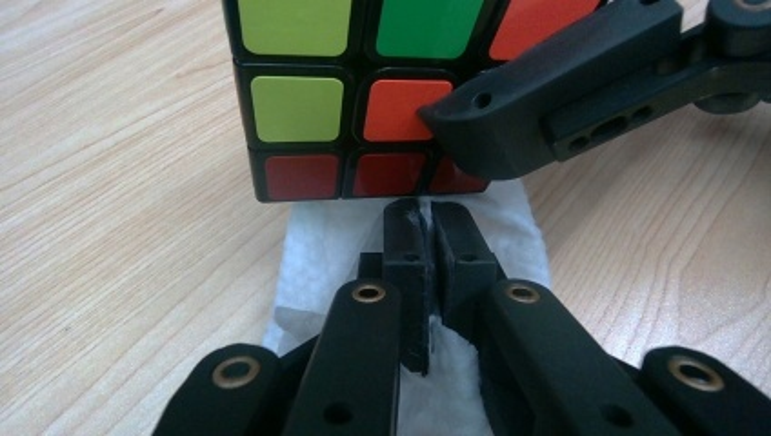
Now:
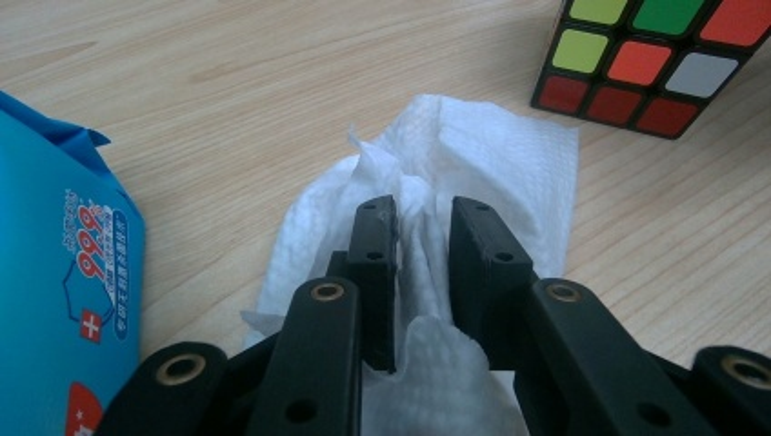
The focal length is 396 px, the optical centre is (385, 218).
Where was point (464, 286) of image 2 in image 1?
on the gripper
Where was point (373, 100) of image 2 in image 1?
[128, 214]
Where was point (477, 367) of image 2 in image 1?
moved
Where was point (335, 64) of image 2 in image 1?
[85, 178]
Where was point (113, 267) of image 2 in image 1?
out of view
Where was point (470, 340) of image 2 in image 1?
on the gripper
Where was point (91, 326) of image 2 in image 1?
out of view
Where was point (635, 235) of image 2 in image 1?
hidden
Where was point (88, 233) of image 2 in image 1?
out of view
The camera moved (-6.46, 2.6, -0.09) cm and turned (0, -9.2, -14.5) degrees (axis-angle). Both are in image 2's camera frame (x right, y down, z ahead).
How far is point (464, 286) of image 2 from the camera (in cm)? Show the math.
In image 1: it moves with the camera, so can't triangulate
Depth ≈ 8.4 cm
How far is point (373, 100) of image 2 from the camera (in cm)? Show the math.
In image 1: (128, 214)
Lens distortion: small
With the camera's turn undone = (128, 214) rotated by (0, 9.2, 14.5) degrees = (218, 163)
Disparity in x = 218 - 373 = -155 px
Pixels from centre = 218 - 385 = -167 px
Depth = (focal length × move right - pixels from centre × move ahead) / disparity = (396 × (-6.46) - (-167) × (-0.09)) / (-155) = (-2558.16 - 15.03) / (-155) = -2573.19 / (-155) = 16.6 cm
